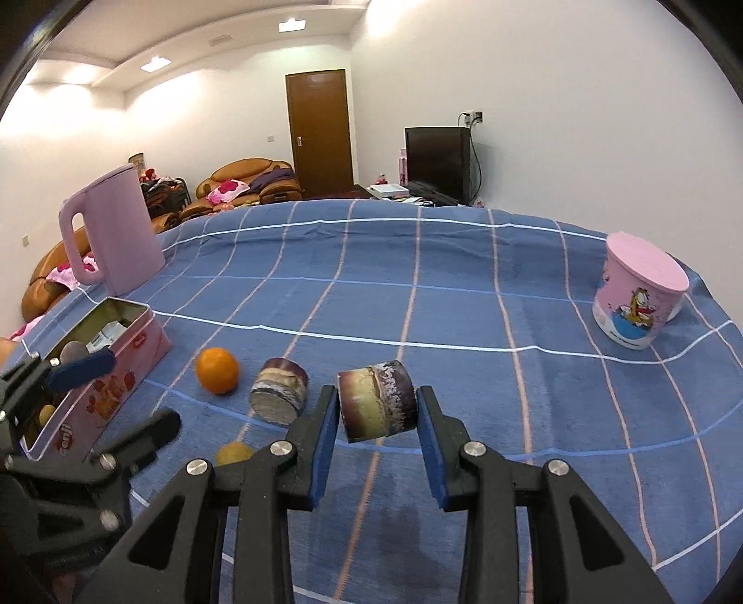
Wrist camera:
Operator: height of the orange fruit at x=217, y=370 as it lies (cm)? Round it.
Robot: 3 cm.
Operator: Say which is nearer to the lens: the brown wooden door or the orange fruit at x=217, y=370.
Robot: The orange fruit.
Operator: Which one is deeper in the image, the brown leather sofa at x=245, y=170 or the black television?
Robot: The brown leather sofa.
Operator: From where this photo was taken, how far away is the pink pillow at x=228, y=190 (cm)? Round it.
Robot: 286 cm.
